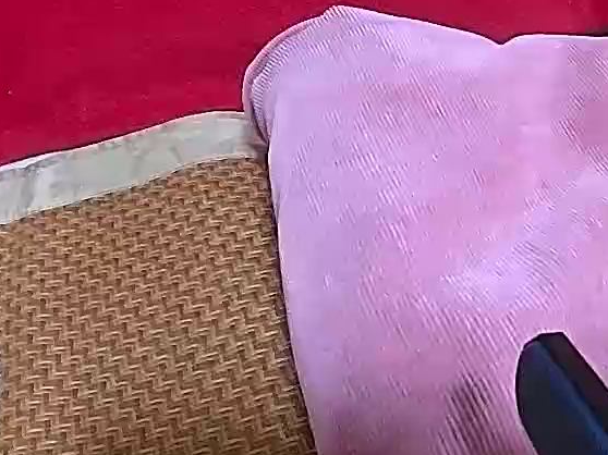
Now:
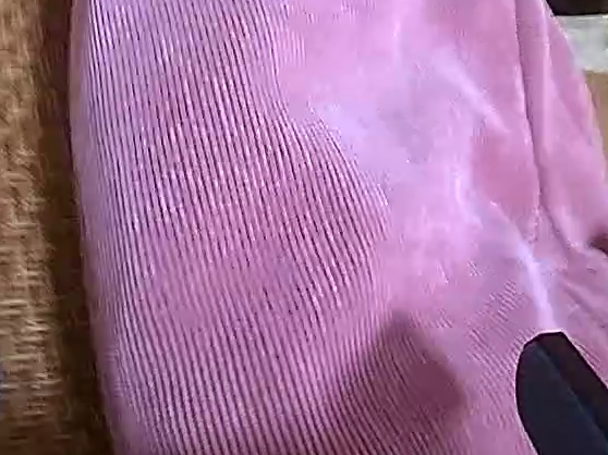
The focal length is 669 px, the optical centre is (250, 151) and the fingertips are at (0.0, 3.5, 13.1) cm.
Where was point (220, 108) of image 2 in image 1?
[368, 311]
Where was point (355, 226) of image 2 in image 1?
[484, 358]
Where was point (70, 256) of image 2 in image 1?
out of view
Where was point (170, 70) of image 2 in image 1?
[332, 296]
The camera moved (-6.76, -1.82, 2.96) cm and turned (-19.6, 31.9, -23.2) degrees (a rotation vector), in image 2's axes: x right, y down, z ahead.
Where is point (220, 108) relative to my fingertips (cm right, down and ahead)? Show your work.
Same point in image 1: (368, 311)
Lens distortion: small
Without the rotation = (368, 311) rotated by (19.6, -31.9, 23.2) degrees = (-40, 37)
Shift in x = -40 - 220 = -260 px
Pixels from centre = -40 - 250 = -290 px
Depth = (focal length × move right - pixels from centre × move ahead) / shift = (669 × (-6.76) - (-290) × 2.96) / (-260) = (-4522.44 - (-858.4)) / (-260) = -3664.04 / (-260) = 14.1 cm
Right of the camera = (x - centre x) × depth / focal length = (220 - 250) × 14.1 / 669 = -0.6 cm
Down from the camera = (y - centre y) × depth / focal length = (108 - 151) × 14.1 / 669 = -0.9 cm
From the fingertips = (right, down, depth) - fingertips = (-0.6, -0.9, 14.1) - (0.0, 3.5, 13.1) = (-0.6, -4.4, 1.0) cm
Between the fingers? no
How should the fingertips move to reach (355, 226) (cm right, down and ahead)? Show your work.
Same point in image 1: (484, 358)
Lens distortion: large, but it mostly cancels out here
Without the rotation = (484, 358) rotated by (19.6, -31.9, 23.2) degrees = (55, 118)
Shift in x = 55 - 355 = -300 px
Pixels from centre = 55 - 250 = -195 px
Depth = (focal length × move right - pixels from centre × move ahead) / shift = (669 × (-6.76) - (-195) × 2.96) / (-300) = (-4522.44 - (-577.2)) / (-300) = -3945.24 / (-300) = 13.2 cm
Right of the camera = (x - centre x) × depth / focal length = (355 - 250) × 13.2 / 669 = 2.1 cm
Down from the camera = (y - centre y) × depth / focal length = (226 - 151) × 13.2 / 669 = 1.5 cm
From the fingertips = (right, down, depth) - fingertips = (2.1, 1.5, 13.2) - (0.0, 3.5, 13.1) = (2.1, -2.0, 0.1) cm
Between the fingers? no
